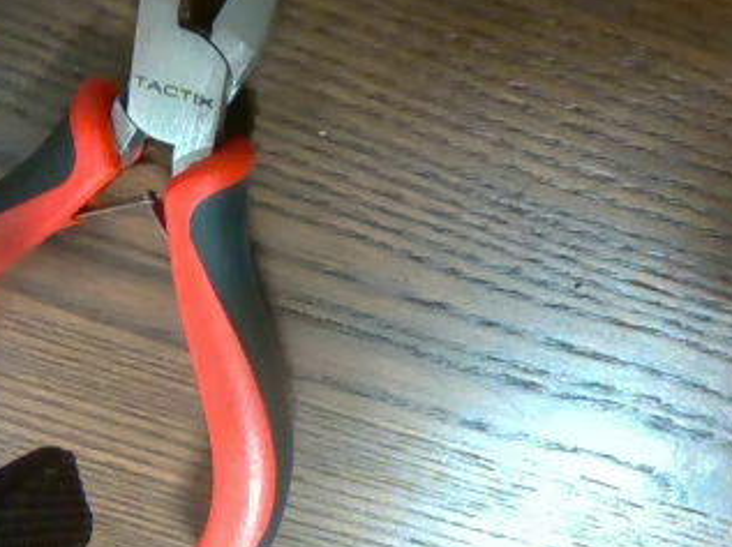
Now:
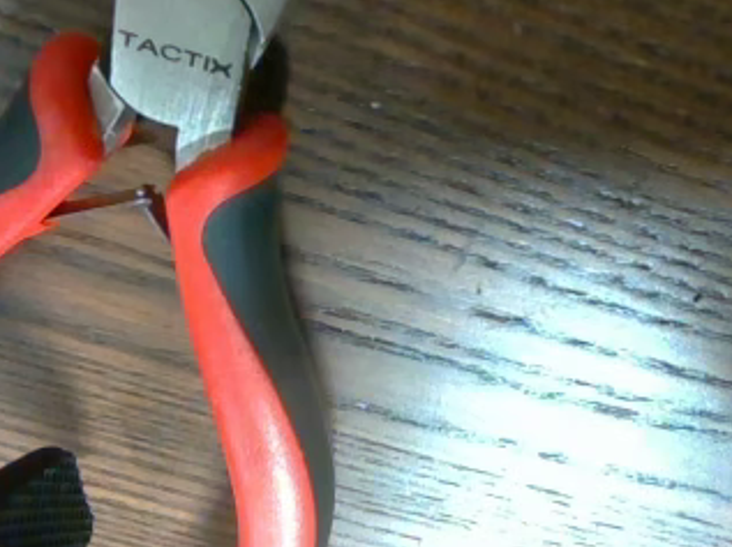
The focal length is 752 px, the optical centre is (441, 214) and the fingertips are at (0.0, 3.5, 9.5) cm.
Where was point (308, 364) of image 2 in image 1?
[273, 342]
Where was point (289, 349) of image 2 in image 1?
[258, 330]
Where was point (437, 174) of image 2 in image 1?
[370, 185]
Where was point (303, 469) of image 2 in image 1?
[268, 438]
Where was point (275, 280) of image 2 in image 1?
[247, 271]
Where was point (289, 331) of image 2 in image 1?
[258, 314]
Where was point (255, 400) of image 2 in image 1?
[229, 376]
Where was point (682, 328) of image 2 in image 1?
[568, 311]
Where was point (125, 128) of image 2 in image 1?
[137, 148]
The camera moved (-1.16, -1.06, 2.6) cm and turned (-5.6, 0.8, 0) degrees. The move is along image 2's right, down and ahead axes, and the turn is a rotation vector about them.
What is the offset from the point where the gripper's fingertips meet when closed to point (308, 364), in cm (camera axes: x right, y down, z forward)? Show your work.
Match in image 1: (273, 342)
Lens distortion: small
With the camera's turn undone = (273, 342) rotated by (5.6, -0.8, 0) degrees = (264, 268)
Disparity in y = 268 - 364 = -96 px
Pixels from centre = 268 - 214 = 54 px
Depth = (focal length × move down - pixels from centre × move ahead) / disparity = (752 × (-1.06) - 54 × 2.6) / (-96) = (-797.12 - 140.4) / (-96) = -937.52 / (-96) = 9.8 cm
Right of the camera = (x - centre x) × depth / focal length = (308 - 441) × 9.8 / 752 = -1.7 cm
Down from the camera = (y - centre y) × depth / focal length = (364 - 214) × 9.8 / 752 = 2.0 cm
Offset = (right, down, depth) - fingertips = (-1.7, 2.0, 9.8) - (0.0, 3.5, 9.5) = (-1.7, -1.5, 0.3) cm
Would closing now pinch that exact spot? maybe
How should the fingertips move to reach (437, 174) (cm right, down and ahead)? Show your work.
Match in image 1: (370, 185)
Lens distortion: small
With the camera's turn undone = (370, 185) rotated by (5.6, -0.8, 0) degrees = (359, 111)
Disparity in x = 359 - 437 = -78 px
Pixels from centre = 359 - 441 = -82 px
Depth = (focal length × move right - pixels from centre × move ahead) / disparity = (752 × (-1.16) - (-82) × 2.6) / (-78) = (-872.32 - (-213.2)) / (-78) = -659.12 / (-78) = 8.5 cm
Right of the camera = (x - centre x) × depth / focal length = (437 - 441) × 8.5 / 752 = 0.0 cm
Down from the camera = (y - centre y) × depth / focal length = (174 - 214) × 8.5 / 752 = -0.5 cm
Offset = (right, down, depth) - fingertips = (0.0, -0.5, 8.5) - (0.0, 3.5, 9.5) = (0.0, -4.0, -1.0) cm
Would closing now pinch that exact spot? no
